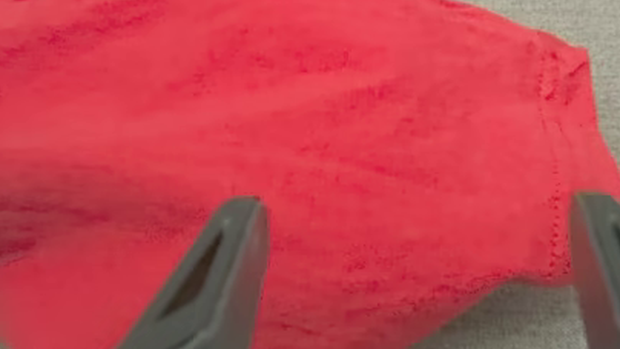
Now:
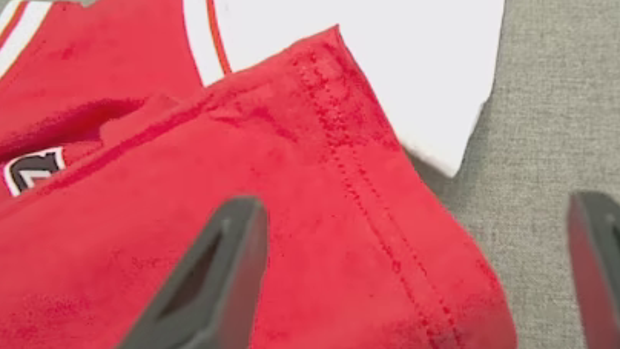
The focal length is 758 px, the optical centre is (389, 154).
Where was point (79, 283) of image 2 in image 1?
[18, 130]
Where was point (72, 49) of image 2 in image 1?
out of view
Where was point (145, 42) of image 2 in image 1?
out of view
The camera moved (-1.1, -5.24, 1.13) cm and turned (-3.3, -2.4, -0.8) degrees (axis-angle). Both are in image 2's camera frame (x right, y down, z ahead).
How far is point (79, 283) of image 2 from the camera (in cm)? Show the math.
In image 1: (18, 130)
Lens distortion: small
Corrected for the turn = (18, 130) rotated by (3.3, 2.4, 0.8) degrees = (56, 82)
Parallax in y = 82 − 283 = -201 px
Pixels from centre = 82 − 154 = -72 px
Depth = (focal length × move down − pixels from centre × move ahead) ÷ parallax = (758 × (-5.24) − (-72) × 1.13) ÷ (-201) = (-3971.92 − (-81.36)) ÷ (-201) = -3890.56 ÷ (-201) = 19.4 cm
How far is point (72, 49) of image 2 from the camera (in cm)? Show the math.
In image 1: out of view, so can't triangulate
Estimated depth ≈ 30.6 cm
